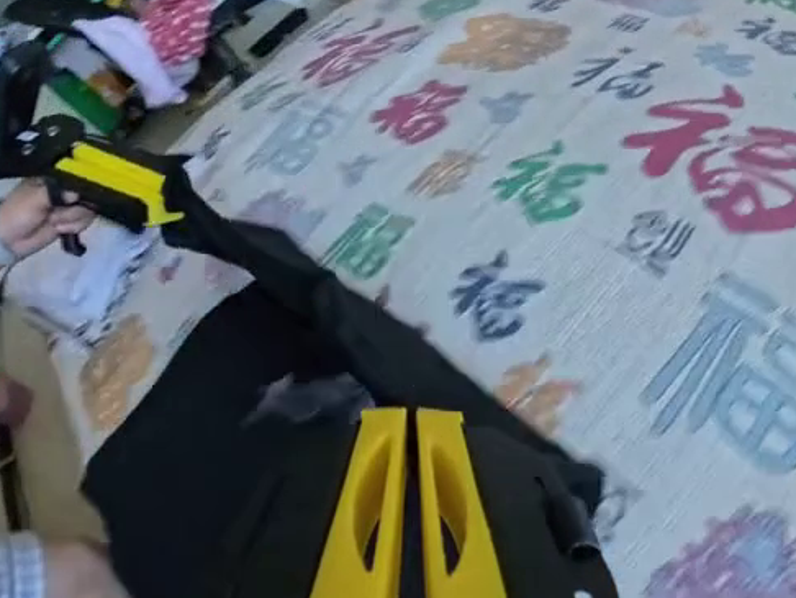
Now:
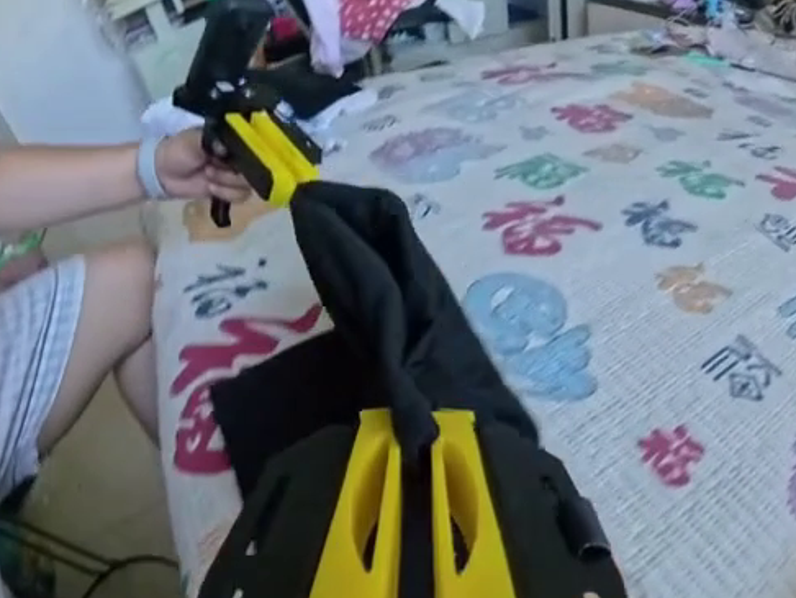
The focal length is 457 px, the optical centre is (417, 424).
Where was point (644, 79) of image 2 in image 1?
[481, 9]
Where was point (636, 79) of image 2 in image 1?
[470, 15]
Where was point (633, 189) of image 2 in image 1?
[463, 241]
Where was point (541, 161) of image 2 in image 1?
[363, 224]
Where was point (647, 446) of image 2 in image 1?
out of view
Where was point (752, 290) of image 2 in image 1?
[608, 373]
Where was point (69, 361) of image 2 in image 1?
[56, 581]
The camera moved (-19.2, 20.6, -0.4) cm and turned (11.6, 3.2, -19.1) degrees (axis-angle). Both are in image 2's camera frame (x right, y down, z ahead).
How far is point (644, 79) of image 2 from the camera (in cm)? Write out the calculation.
Match in image 1: (481, 9)
Lens distortion: too large to triangulate
Depth by eye ≈ 71.5 cm
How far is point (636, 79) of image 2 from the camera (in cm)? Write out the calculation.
Match in image 1: (470, 15)
Lens distortion: too large to triangulate
Depth by eye ≈ 71.4 cm
